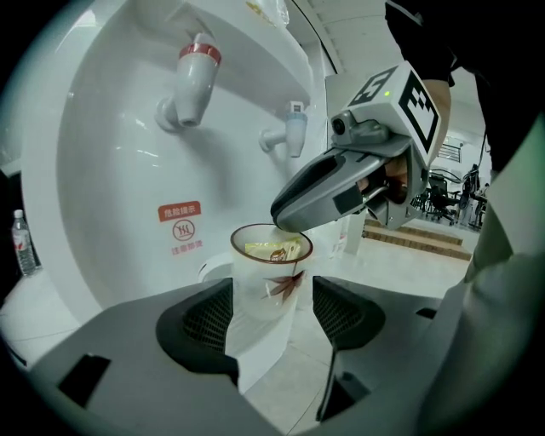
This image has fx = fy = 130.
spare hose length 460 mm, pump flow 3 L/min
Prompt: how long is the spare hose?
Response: 460 mm

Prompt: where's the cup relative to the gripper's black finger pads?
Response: The cup is between the two black finger pads.

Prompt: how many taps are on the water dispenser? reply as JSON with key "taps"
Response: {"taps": 2}

Prompt: Please give distance of the surface at x=227, y=113 from the surface at x=232, y=136.
Response: 1.0 inches.

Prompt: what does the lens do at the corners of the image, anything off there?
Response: dark vignetting, fisheye look

